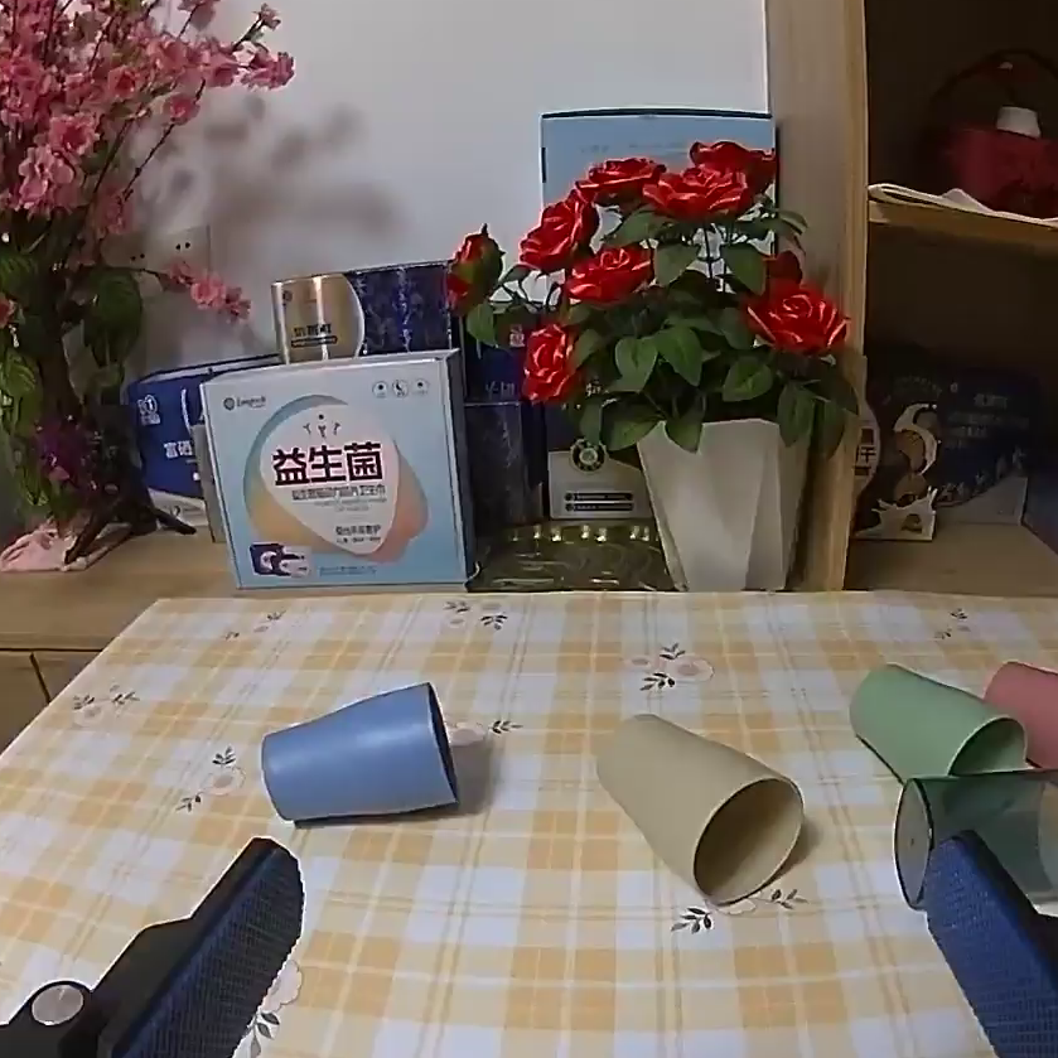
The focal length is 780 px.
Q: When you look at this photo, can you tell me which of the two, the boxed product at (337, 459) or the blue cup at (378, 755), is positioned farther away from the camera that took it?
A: boxed product
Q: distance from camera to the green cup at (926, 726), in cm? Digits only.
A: 41.7
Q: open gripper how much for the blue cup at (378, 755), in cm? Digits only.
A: 6.4
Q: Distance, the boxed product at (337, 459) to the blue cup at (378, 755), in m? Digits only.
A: 0.438
